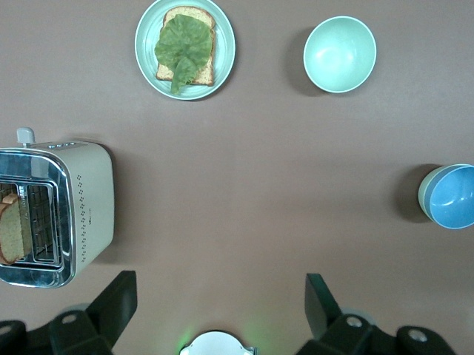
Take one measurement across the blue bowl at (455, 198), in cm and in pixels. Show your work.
Physical size ~ 13.0 cm
Edges: (445, 166), (445, 228)
Apparent size = 228 - 166 = 62 px
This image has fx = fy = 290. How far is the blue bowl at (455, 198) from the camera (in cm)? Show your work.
Depth = focal length * physical size / apparent size = 290 * 13.0 / 62 = 60.8 cm
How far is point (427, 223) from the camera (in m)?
0.652
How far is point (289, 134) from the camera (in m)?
0.618
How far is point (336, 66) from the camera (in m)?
0.577
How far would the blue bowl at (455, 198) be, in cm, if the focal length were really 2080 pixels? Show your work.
Depth = focal length * physical size / apparent size = 2080 * 13.0 / 62 = 436.1 cm
